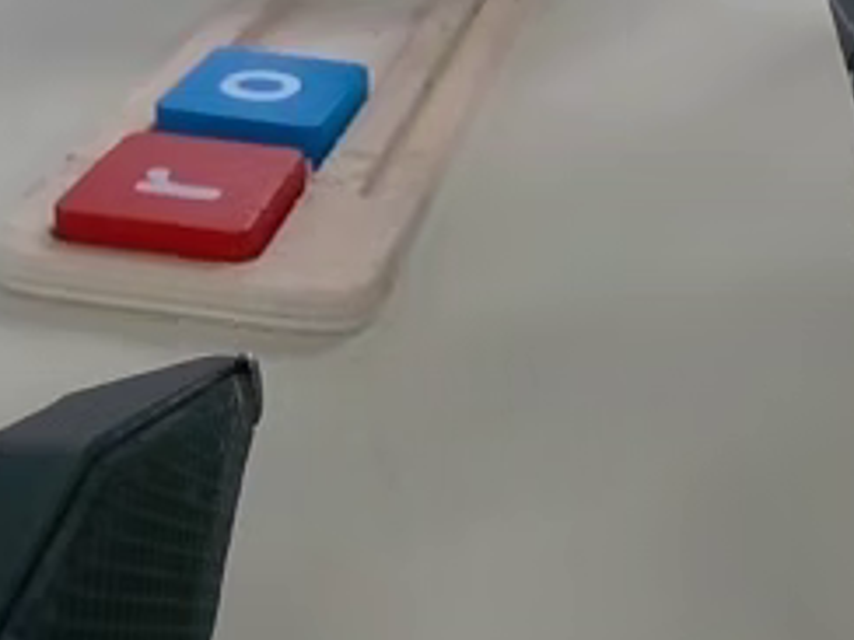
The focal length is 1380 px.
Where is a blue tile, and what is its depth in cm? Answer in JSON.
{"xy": [281, 99], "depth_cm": 24.1}
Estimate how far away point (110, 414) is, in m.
0.082
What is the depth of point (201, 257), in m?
0.202
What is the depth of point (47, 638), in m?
0.066
